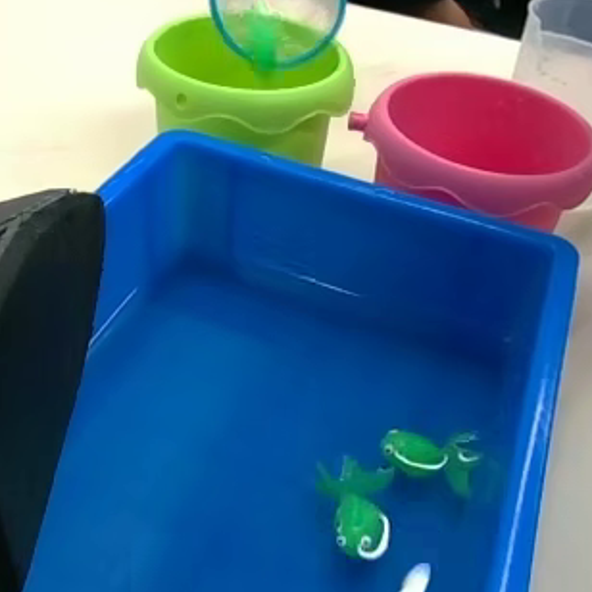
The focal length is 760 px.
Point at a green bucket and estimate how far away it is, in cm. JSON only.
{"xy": [206, 91], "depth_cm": 37.7}
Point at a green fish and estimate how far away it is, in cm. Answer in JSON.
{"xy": [416, 456], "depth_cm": 28.9}
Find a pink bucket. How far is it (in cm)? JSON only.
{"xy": [489, 145], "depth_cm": 44.9}
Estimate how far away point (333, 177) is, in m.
0.34
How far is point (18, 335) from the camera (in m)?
0.07
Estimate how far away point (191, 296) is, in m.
0.36
